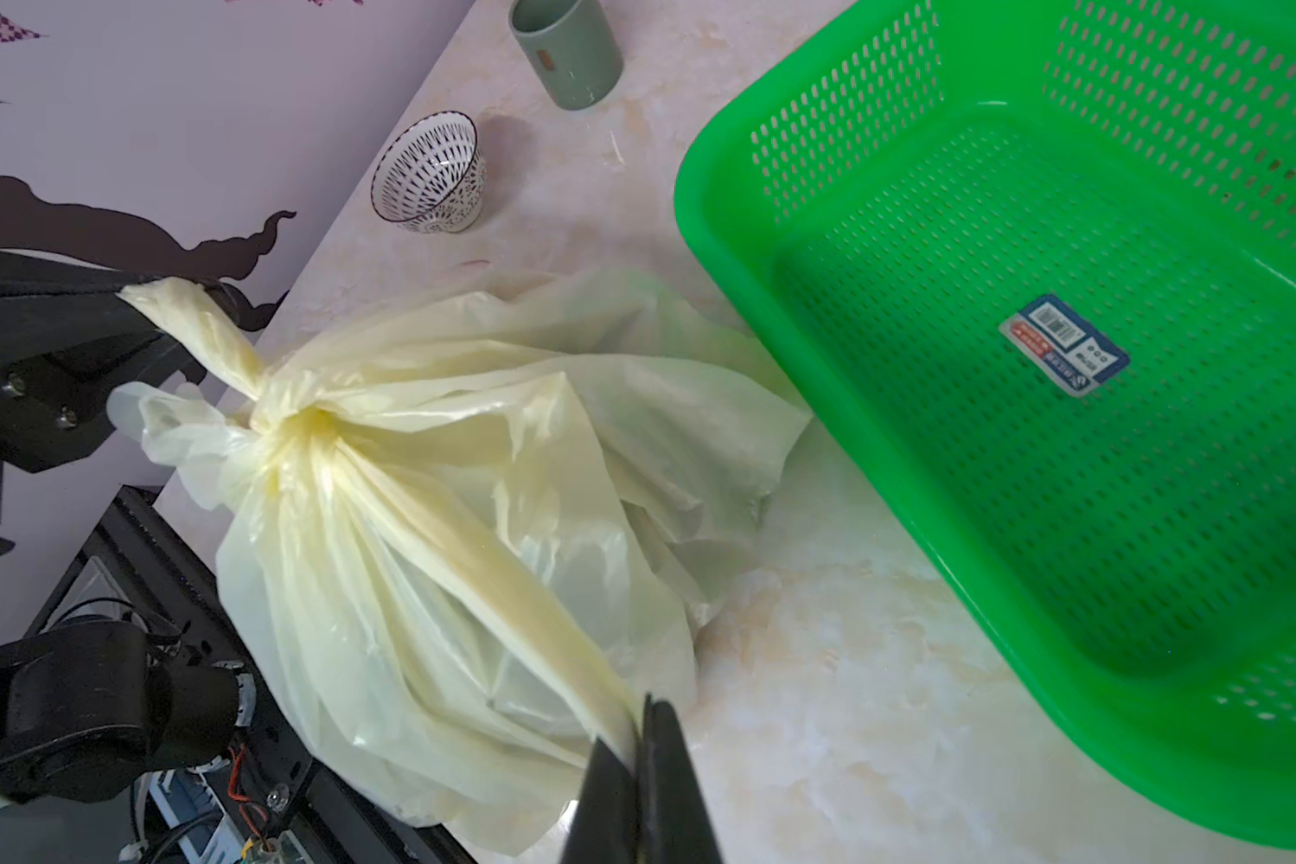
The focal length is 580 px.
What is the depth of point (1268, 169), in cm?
28.1
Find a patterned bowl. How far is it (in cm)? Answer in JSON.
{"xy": [427, 178], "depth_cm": 56.5}
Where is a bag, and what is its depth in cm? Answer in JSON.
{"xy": [537, 401], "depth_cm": 16.3}
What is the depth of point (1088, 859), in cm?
25.1
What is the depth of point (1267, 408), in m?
0.278
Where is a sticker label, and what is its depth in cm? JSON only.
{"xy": [1067, 348], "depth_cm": 32.0}
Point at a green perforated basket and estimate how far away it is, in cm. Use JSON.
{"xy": [1096, 124], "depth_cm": 34.5}
